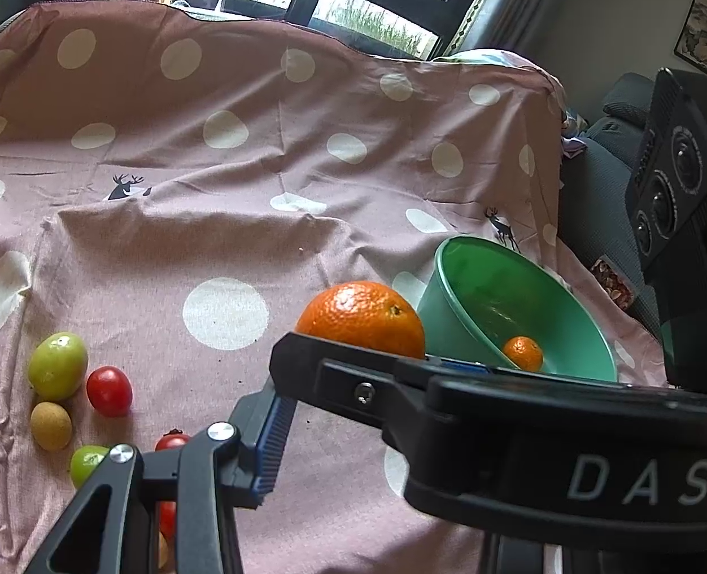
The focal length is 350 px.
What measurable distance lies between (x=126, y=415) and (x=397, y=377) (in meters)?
0.18

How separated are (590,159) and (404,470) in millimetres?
953

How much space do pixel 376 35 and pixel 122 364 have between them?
4.915 feet

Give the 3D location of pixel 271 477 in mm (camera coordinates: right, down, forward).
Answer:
(-20, 47, 74)

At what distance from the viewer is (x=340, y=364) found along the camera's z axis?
0.08 m

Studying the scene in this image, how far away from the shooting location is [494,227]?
584mm

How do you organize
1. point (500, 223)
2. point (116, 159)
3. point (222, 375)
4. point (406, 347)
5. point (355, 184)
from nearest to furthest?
point (406, 347), point (222, 375), point (116, 159), point (355, 184), point (500, 223)

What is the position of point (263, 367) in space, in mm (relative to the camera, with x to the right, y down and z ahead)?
(-62, 56, 231)

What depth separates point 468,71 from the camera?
622 mm

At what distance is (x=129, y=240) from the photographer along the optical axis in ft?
0.78

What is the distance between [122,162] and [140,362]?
0.28 m

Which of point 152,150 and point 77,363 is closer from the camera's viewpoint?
point 77,363

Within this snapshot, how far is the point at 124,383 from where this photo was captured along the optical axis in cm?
16.1

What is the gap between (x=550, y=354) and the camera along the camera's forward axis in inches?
13.09

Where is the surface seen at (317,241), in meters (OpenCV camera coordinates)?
(-0.035, -0.044, 0.330)

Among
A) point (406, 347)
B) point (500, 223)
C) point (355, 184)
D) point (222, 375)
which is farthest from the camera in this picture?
point (500, 223)

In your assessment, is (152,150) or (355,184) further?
(355,184)

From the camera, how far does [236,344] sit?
0.24 metres

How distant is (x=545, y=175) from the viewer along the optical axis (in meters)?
0.66

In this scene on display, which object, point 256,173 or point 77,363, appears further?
point 256,173

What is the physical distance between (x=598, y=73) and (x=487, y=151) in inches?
35.38

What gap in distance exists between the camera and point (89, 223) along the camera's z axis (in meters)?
0.22

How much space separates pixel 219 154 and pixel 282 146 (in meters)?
0.09
